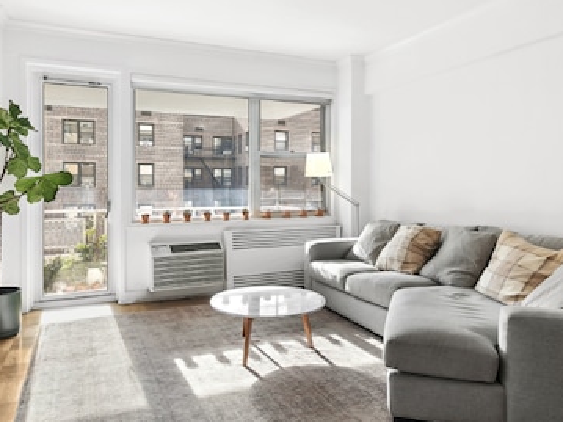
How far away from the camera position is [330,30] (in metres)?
4.33

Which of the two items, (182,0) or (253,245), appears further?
(253,245)

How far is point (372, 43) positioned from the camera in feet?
15.5

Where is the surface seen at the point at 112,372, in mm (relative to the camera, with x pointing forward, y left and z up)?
(2970, 1041, -989)

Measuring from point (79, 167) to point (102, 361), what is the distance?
217 cm

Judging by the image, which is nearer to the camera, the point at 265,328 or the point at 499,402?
the point at 499,402

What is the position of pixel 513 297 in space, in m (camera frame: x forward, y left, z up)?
(2.94, -1.44, -0.53)

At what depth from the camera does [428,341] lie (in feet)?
7.47

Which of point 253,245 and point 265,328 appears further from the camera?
point 253,245

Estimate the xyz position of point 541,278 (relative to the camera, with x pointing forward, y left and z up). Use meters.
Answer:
(2.89, -1.59, -0.41)

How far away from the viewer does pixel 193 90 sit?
196 inches

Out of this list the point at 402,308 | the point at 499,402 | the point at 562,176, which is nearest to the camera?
the point at 499,402

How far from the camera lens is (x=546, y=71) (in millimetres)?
3397

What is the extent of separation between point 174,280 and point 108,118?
1727 mm

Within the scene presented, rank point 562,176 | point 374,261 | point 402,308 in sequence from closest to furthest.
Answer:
point 402,308, point 562,176, point 374,261

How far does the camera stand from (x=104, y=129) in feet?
15.4

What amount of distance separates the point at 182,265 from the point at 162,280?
0.75ft

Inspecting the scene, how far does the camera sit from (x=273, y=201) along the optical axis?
5.47 meters

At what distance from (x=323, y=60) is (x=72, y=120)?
9.11ft

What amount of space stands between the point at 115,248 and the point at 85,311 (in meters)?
0.64

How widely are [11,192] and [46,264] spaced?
1238 millimetres

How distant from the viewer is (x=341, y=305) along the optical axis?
4.11m

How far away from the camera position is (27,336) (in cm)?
366
